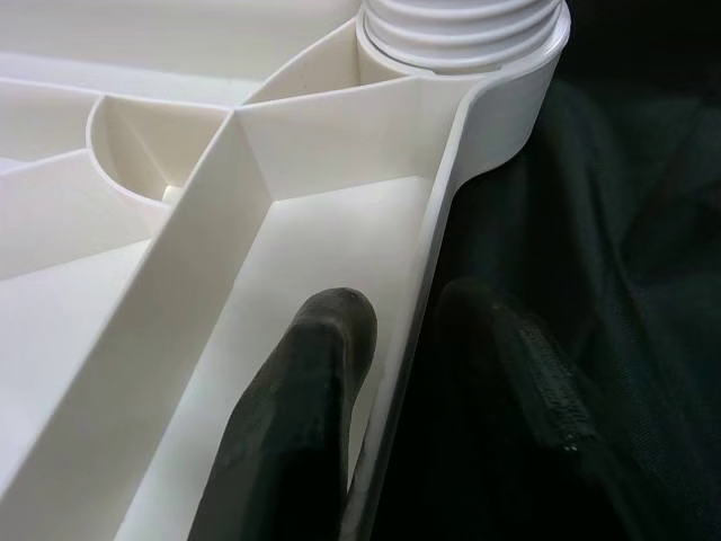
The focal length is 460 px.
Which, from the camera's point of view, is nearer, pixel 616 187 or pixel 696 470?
pixel 696 470

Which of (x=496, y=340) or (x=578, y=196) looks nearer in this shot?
(x=496, y=340)

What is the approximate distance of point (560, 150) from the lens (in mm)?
130

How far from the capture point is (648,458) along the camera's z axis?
3.37 inches

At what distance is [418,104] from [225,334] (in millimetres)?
84

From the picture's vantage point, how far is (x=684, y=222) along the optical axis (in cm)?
11.0

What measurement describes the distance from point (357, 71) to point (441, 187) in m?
0.054

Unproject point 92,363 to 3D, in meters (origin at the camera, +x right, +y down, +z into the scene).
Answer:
(-0.055, 0.019, 0.092)

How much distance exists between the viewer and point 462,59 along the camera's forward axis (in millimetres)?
108

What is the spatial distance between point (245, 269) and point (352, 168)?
44mm

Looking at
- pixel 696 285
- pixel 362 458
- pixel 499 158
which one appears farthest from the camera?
pixel 499 158

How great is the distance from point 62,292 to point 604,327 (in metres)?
0.150

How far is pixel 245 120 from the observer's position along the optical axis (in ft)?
0.418

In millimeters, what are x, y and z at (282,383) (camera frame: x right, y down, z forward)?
(-11, 16, 62)

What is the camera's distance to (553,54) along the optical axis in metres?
0.110

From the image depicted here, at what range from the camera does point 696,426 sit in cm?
8.8

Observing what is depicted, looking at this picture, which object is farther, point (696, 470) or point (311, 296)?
point (311, 296)

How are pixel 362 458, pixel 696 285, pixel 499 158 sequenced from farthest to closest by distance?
pixel 499 158 → pixel 696 285 → pixel 362 458

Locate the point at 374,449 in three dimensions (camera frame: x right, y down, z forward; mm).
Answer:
(2, 27, 67)

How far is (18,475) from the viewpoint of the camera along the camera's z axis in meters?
0.079

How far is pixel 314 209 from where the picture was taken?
0.478 feet

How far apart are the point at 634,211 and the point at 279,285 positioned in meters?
0.095
